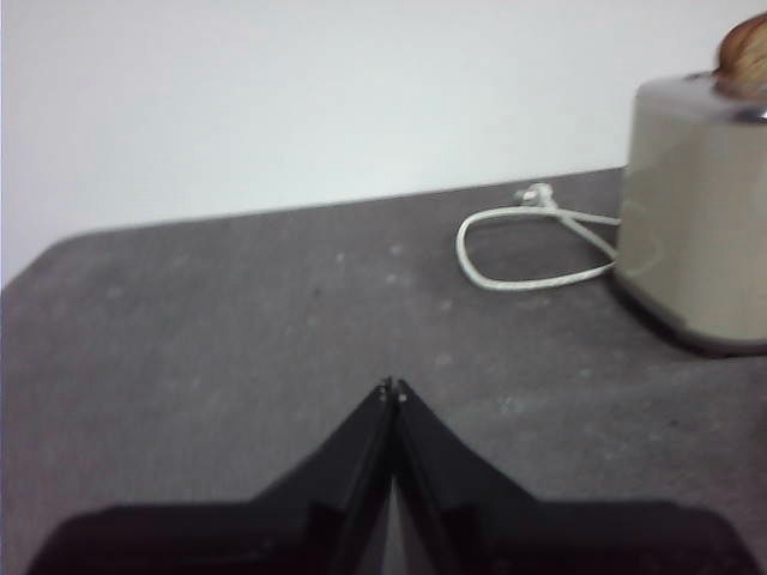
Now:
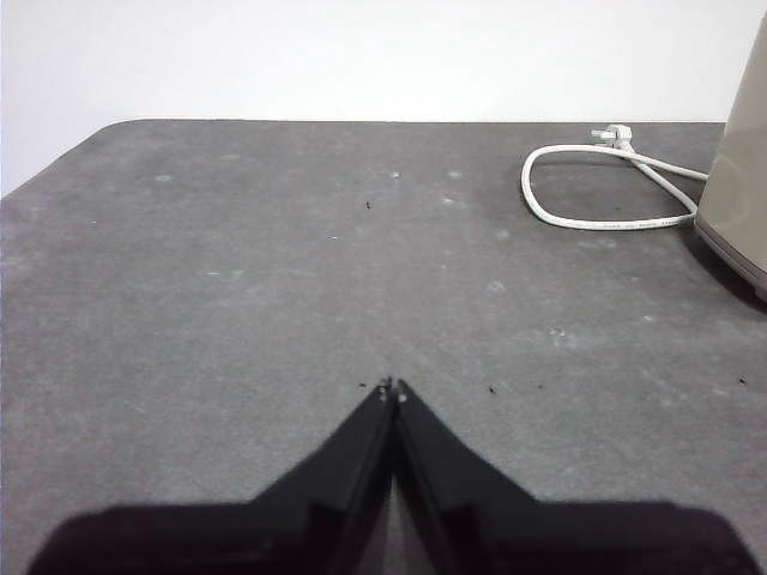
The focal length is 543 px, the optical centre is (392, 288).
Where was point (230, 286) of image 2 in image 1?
[190, 398]
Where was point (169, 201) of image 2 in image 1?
[122, 316]
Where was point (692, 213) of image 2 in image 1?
[613, 262]
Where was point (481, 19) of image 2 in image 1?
[401, 104]
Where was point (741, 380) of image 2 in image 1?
[672, 422]
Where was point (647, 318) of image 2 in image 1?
[584, 372]
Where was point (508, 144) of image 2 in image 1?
[441, 213]
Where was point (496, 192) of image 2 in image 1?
[436, 263]
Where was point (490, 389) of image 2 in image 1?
hidden
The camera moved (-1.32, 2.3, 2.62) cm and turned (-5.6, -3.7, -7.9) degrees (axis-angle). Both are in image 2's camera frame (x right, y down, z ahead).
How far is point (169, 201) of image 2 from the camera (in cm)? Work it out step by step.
In image 1: (122, 316)
Lens distortion: small
Corrected for the turn = (122, 316) rotated by (5.6, 3.7, 7.9) degrees = (166, 229)
Parallax in y = 229 - 201 = 28 px
Pixels from centre = 229 - 288 = -59 px
Depth = (focal length * move down - pixels from centre * move ahead) / parallax = (543 * 2.3 - (-59) * 2.62) / 28 = (1248.9 - (-154.58)) / 28 = 1403.48 / 28 = 50.1 cm
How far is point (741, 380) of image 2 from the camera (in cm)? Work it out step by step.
In image 1: (672, 422)
Lens distortion: small
Corrected for the turn = (672, 422) rotated by (5.6, 3.7, 7.9) degrees = (693, 410)
Parallax in x = 693 - 741 = -48 px
Pixels from centre = 693 - 392 = 301 px
Depth = (focal length * move right - pixels from centre * move ahead) / parallax = (543 * (-1.32) - 301 * 2.62) / (-48) = (-716.76 - 788.62) / (-48) = -1505.38 / (-48) = 31.4 cm
